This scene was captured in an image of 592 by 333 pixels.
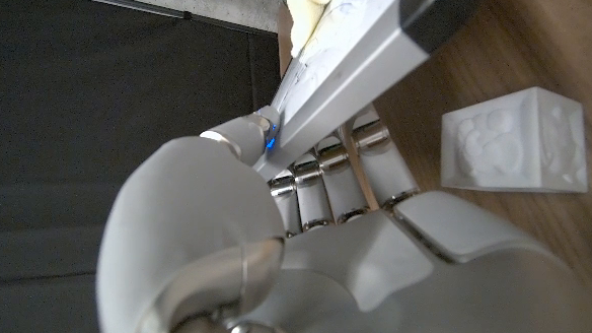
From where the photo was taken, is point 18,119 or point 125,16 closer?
point 18,119

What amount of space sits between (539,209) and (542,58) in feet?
0.324

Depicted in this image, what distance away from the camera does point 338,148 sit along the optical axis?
110 millimetres

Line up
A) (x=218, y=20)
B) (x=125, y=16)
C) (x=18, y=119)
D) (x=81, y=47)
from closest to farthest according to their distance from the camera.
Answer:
(x=18, y=119), (x=81, y=47), (x=125, y=16), (x=218, y=20)

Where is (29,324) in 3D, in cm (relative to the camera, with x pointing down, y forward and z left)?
(23.3, 33.5, 42.9)

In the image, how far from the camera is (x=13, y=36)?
0.529m

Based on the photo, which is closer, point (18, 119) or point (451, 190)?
point (451, 190)

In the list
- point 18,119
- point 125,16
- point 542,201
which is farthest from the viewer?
point 125,16

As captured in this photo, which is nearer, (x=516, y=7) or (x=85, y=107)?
(x=516, y=7)

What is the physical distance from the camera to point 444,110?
0.772 feet

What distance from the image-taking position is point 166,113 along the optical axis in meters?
0.586

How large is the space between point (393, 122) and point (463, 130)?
12.6 centimetres

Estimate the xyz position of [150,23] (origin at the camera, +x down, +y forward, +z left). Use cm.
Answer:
(-42.7, 70.7, 47.7)

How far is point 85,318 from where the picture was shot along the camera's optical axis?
0.362 m

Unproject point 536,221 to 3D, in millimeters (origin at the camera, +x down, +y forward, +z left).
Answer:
(36, 169, -167)

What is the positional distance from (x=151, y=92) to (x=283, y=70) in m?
0.413

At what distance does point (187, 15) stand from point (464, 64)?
87.2 cm

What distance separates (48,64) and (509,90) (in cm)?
88.2

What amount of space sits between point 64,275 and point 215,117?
0.441 metres

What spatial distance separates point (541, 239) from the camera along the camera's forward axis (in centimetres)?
16.6

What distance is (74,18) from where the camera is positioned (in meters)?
0.614

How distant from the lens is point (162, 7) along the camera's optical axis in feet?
2.466

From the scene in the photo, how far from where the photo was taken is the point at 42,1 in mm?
601
